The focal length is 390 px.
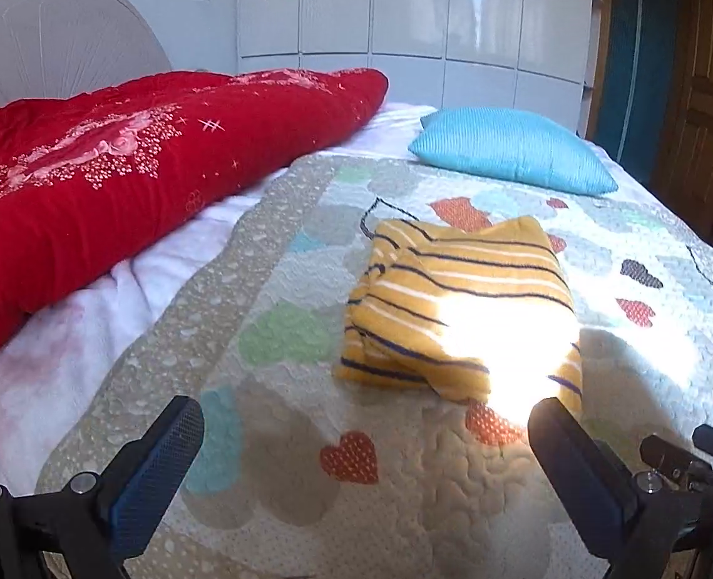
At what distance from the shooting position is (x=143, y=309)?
1.218 ft

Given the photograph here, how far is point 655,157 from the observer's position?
8.160 ft

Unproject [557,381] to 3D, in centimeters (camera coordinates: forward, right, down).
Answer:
(25.0, 14.7, 6.8)

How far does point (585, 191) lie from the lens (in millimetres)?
648

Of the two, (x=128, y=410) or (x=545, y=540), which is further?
(x=128, y=410)

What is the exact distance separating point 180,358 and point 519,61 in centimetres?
221.9

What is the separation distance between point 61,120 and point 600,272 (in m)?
1.017

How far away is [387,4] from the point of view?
5.552ft

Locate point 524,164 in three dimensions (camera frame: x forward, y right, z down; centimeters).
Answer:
(65.6, 31.8, -23.8)

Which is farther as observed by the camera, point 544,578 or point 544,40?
point 544,40

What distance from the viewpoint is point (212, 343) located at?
33.1cm

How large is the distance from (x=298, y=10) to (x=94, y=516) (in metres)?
2.442

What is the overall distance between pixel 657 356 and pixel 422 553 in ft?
1.050

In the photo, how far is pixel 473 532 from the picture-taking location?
7.67 inches

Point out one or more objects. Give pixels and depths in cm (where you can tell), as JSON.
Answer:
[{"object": "heart-patterned quilt", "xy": [370, 493], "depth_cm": 21.9}, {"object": "wooden door", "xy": [708, 92]}, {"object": "blue pillow", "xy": [514, 149], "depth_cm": 65.3}, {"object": "red duvet", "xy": [89, 193], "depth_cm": 36.8}]

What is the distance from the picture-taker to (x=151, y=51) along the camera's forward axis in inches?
50.45

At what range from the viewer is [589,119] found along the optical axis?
2284mm

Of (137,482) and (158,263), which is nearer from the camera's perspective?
(137,482)
